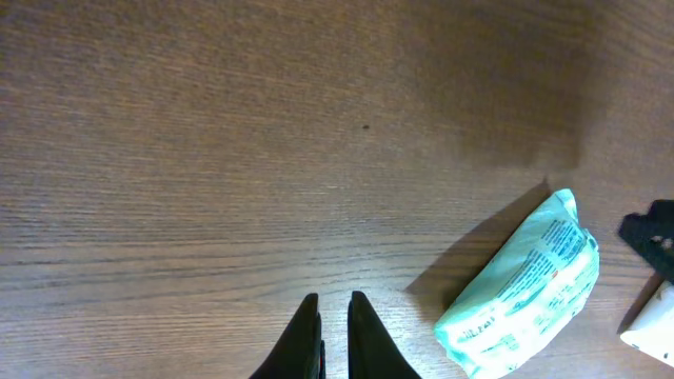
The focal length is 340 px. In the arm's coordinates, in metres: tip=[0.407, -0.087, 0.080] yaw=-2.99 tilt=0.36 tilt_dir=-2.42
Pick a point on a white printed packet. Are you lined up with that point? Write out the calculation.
White printed packet: pixel (522, 299)
Going straight down, the gripper lands at: (284, 211)
Error right in the picture ≈ 0.143 m
Error up in the picture ≈ -0.063 m
Picture right, in the arm's axes = (cos(yaw), sin(yaw)) = (cos(-2.99), sin(-2.99)) = (-0.989, -0.151)
Picture up, in the arm's axes = (-sin(yaw), cos(yaw)) = (0.151, -0.989)
Move = error right × picture right + error up × picture up = 0.143 × (-0.989, -0.151) + (-0.063) × (0.151, -0.989) = (-0.151, 0.041) m
New position = tip + move = (0.407, -0.087) + (-0.151, 0.041) = (0.256, -0.046) m
Length of the move = √((-0.151)² + 0.041²) = 0.156 m
Lined up (within 0.02 m)? 0.156 ≥ 0.02, so no
